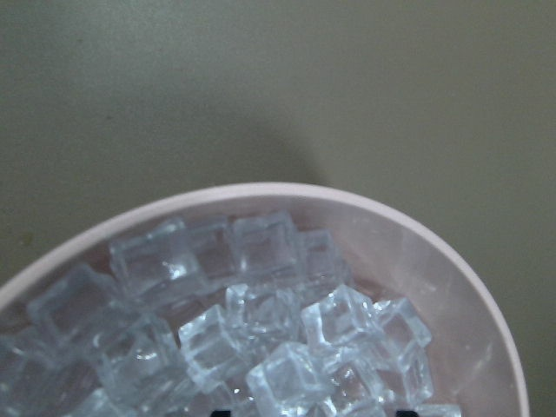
- Estimate how far the surface at x=407, y=360 lies from the surface at x=206, y=277 in the physical scene. Answer in a sentence.
- The direct distance between the surface at x=206, y=277 and the surface at x=407, y=360 works out to 0.09 m.
- Which is more close to camera, the surface at x=193, y=292 or the surface at x=321, y=148? Answer in a sentence.
- Between the surface at x=193, y=292 and the surface at x=321, y=148, the one closer to the camera is the surface at x=193, y=292.
- What's the depth of the surface at x=189, y=362 in this frame? Answer in a sentence.
- The surface at x=189, y=362 has a depth from the camera of 0.15 m.
